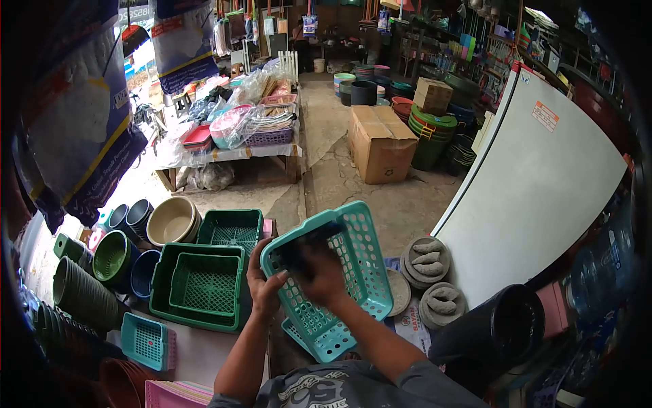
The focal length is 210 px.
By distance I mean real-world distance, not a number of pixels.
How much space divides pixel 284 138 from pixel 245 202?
0.684 metres

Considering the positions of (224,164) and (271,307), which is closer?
(271,307)

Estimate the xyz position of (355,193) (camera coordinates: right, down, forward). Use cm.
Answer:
(25.7, -11.7, 190.6)

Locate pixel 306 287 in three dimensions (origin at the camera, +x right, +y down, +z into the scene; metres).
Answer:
(-0.039, 0.146, 0.358)

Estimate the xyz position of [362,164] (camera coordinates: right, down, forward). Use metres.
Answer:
(0.324, -0.387, 1.879)

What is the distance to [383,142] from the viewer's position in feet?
5.300

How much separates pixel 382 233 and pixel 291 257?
1.350 m

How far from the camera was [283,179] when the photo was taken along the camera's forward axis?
77.06 inches

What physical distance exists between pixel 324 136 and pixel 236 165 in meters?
1.161

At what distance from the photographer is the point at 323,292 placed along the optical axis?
0.354 metres

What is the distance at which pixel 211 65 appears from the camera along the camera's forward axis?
0.346m

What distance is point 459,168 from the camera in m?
1.972

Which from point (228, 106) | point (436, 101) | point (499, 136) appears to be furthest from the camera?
point (228, 106)

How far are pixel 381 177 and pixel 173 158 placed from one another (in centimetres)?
197.2

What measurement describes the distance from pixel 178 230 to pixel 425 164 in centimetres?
222.4

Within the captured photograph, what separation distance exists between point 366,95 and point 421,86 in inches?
25.59

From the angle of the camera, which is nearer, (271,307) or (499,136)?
(271,307)

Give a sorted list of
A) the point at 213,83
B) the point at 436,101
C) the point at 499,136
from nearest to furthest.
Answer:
1. the point at 499,136
2. the point at 436,101
3. the point at 213,83

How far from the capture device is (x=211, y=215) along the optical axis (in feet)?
3.399

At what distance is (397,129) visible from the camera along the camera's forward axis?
5.537 feet

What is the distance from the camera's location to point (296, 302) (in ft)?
1.380

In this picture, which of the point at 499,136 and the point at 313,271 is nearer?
the point at 313,271

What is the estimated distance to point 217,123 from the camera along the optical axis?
1412 millimetres
